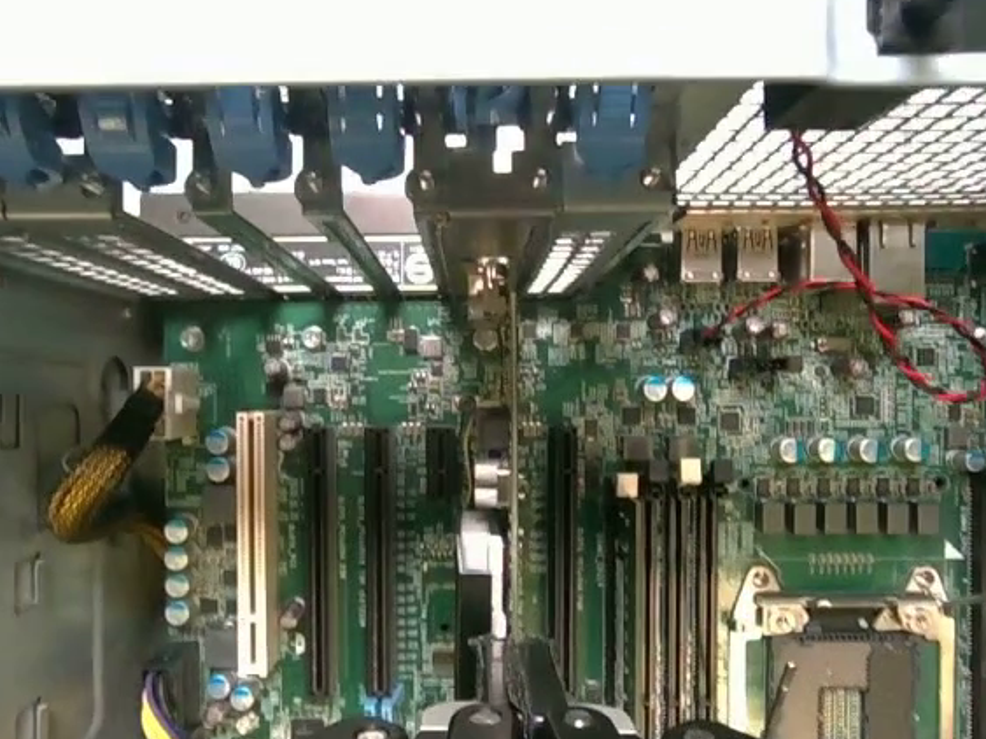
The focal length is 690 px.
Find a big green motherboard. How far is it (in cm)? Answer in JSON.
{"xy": [669, 485], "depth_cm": 22.4}
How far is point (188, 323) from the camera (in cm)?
23.6
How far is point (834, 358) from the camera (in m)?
0.233
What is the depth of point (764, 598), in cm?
23.1
